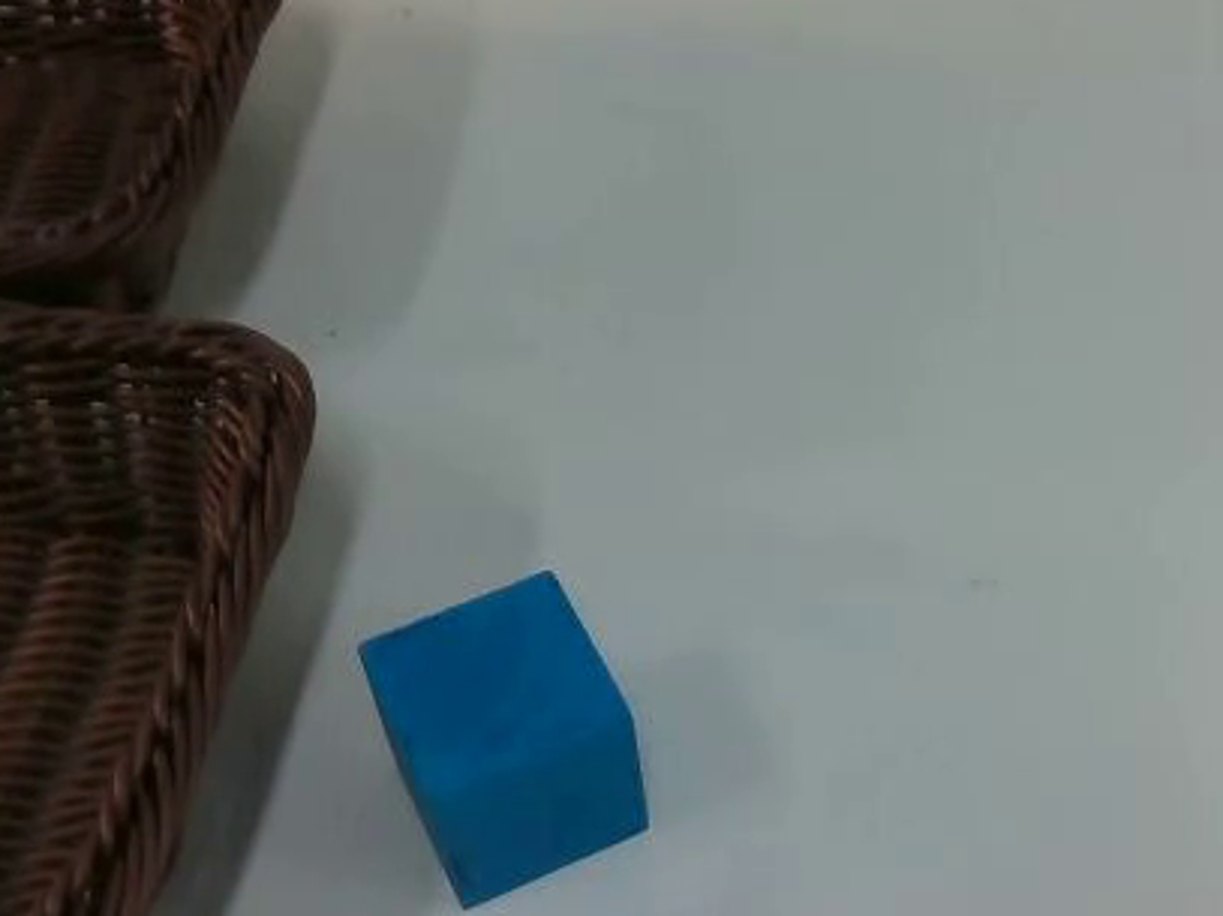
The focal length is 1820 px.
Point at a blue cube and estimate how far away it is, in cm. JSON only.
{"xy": [506, 737], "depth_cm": 40.7}
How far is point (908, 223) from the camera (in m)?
0.592
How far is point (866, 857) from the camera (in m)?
0.443
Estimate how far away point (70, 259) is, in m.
0.486
